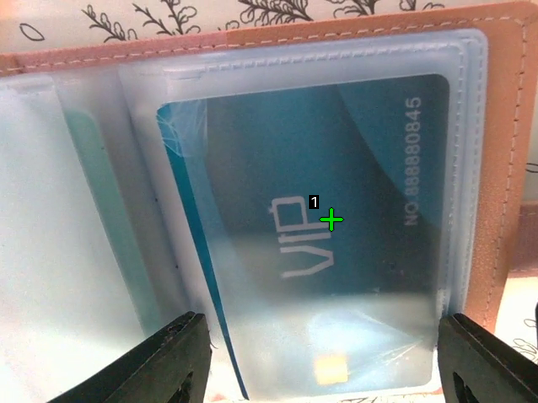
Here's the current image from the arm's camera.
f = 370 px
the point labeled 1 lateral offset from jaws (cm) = 0.1 to the right
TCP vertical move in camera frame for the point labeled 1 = up
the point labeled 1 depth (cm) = 8.1
